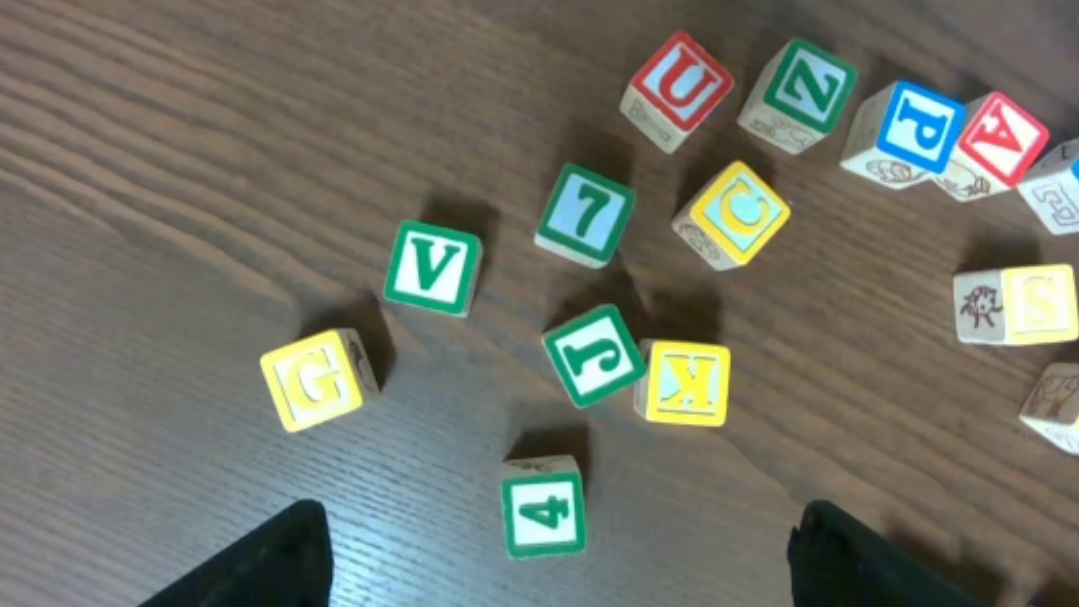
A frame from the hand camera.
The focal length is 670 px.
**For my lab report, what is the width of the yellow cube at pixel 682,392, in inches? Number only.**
1.3

